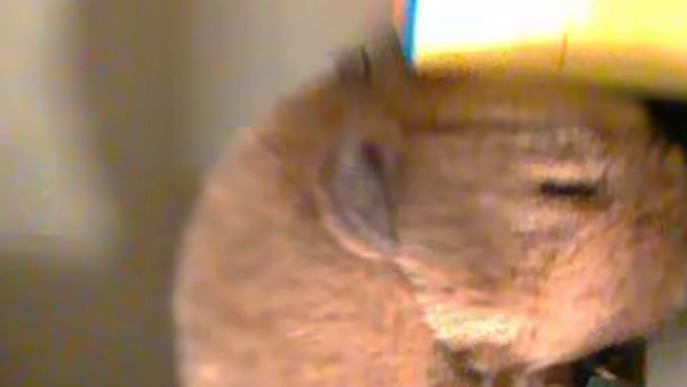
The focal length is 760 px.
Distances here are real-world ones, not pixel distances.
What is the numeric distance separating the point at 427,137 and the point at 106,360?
132mm

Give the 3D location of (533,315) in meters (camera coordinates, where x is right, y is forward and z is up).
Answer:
(0.028, 0.119, -0.018)

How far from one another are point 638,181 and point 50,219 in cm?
14.5

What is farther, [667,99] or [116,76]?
[116,76]

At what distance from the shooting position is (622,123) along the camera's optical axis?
0.395 ft

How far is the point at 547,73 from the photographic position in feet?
0.417

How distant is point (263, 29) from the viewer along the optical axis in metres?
0.178

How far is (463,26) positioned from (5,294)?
148mm

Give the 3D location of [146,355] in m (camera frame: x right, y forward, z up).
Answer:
(-0.054, 0.208, -0.044)

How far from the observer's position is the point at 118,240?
0.649 feet

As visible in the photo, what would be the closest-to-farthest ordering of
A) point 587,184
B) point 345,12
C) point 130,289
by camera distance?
point 587,184 < point 345,12 < point 130,289

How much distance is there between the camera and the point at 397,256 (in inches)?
4.66

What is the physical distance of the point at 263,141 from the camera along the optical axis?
133 mm

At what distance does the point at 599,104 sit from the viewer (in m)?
0.122

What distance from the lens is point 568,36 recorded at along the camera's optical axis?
12.5 cm

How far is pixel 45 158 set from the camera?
191 millimetres

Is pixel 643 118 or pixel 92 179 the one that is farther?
pixel 92 179

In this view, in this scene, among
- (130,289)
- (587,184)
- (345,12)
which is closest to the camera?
(587,184)

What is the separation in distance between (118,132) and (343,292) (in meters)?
0.092

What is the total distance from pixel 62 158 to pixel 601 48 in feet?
0.435

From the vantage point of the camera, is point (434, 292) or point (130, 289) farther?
point (130, 289)

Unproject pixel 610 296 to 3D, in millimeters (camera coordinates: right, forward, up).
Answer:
(40, 120, -15)

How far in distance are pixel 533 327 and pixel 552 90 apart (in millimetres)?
37
